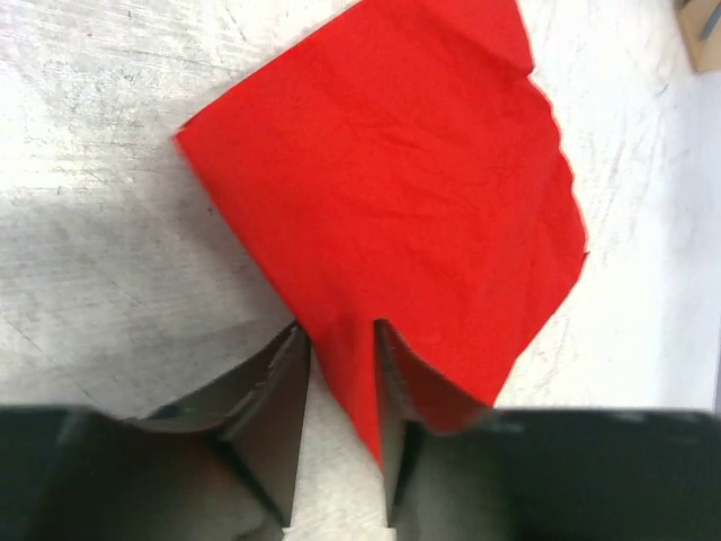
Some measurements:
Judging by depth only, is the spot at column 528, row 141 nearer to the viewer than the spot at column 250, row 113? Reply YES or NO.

NO

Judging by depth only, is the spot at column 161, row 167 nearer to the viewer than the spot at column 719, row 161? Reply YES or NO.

YES

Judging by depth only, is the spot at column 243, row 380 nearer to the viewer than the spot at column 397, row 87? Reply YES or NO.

YES

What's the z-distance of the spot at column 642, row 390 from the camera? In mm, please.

about 385 millimetres

